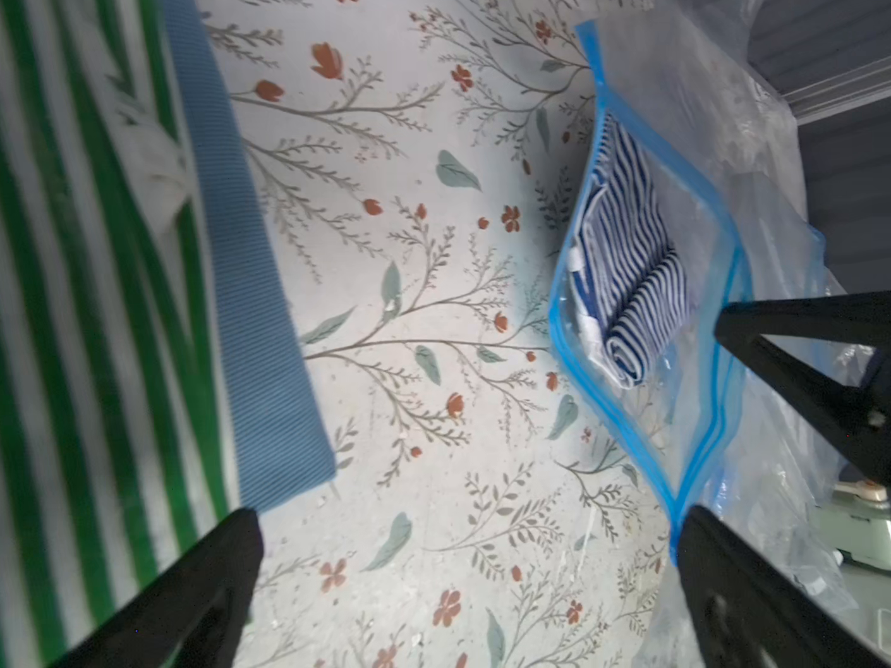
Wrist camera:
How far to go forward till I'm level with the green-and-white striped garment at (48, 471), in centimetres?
0.7 cm
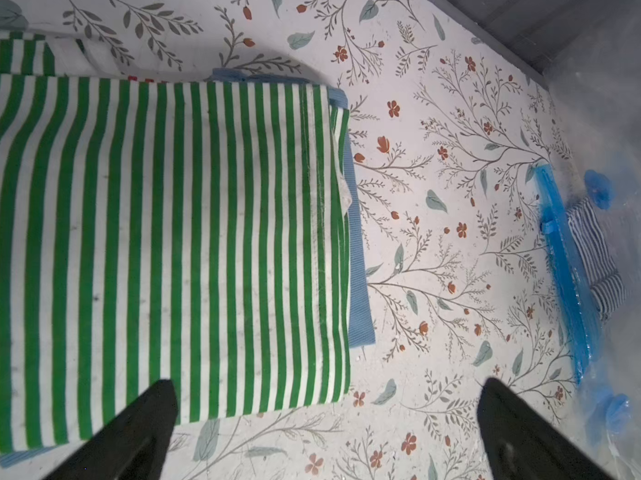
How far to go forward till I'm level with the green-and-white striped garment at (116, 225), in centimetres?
7.2 cm
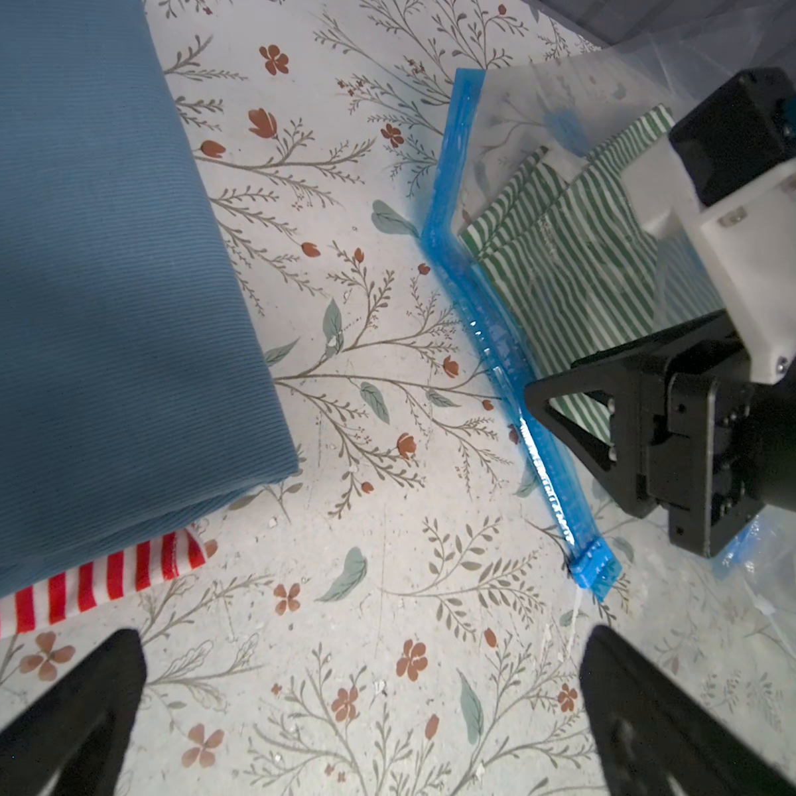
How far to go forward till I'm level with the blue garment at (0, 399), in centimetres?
4.8 cm
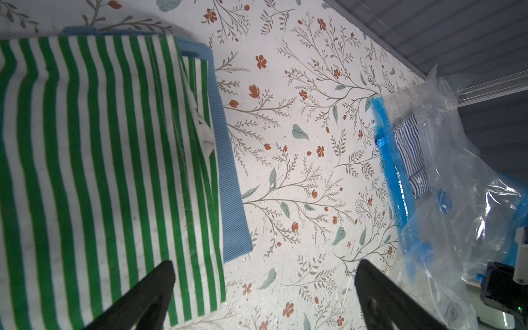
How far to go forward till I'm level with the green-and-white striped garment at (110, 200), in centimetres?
3.1 cm
